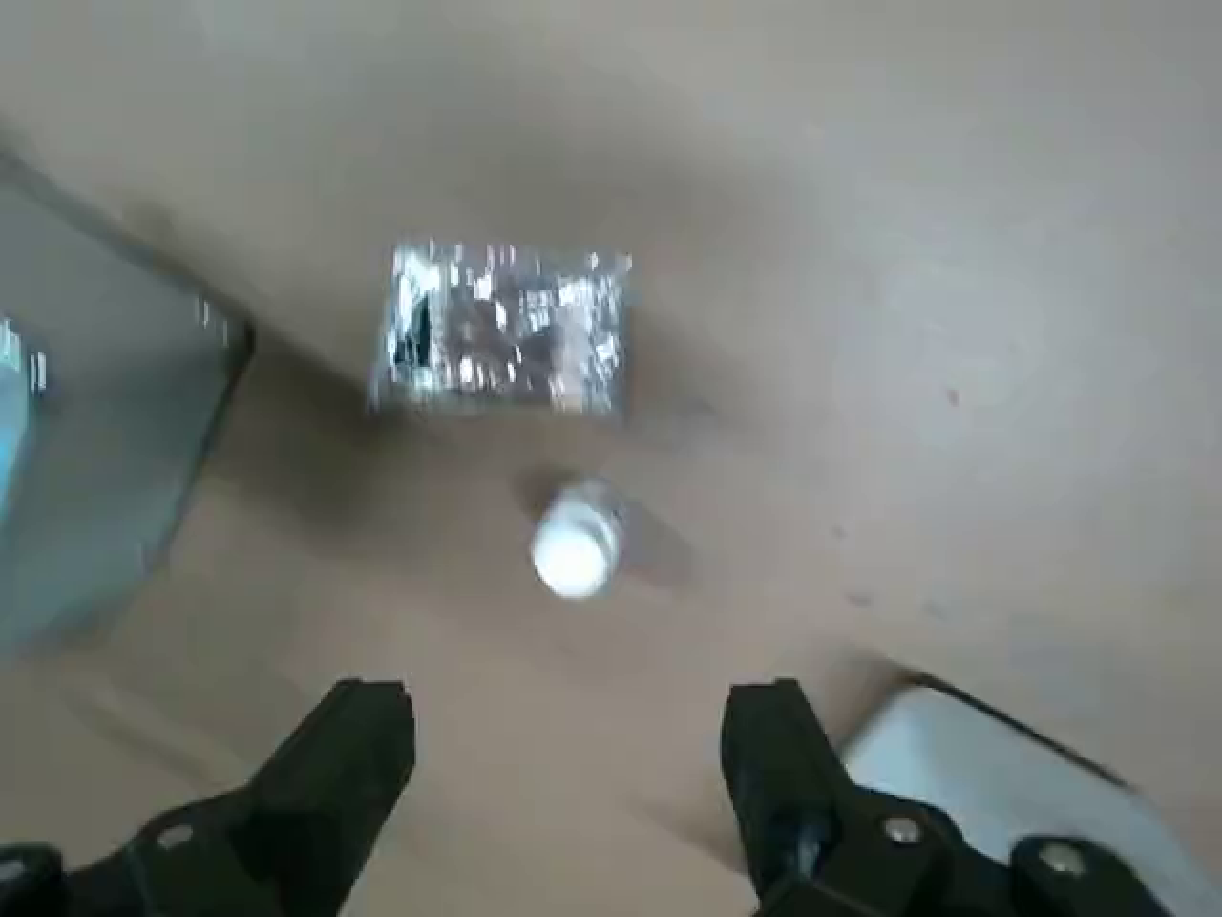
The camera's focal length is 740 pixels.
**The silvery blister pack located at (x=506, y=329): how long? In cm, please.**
11.7 cm

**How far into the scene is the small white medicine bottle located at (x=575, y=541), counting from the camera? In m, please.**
0.304 m

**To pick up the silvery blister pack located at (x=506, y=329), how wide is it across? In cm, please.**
7.3 cm

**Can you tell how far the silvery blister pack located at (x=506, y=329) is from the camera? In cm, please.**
34.1 cm

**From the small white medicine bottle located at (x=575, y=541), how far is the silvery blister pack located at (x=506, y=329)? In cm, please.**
10.7 cm

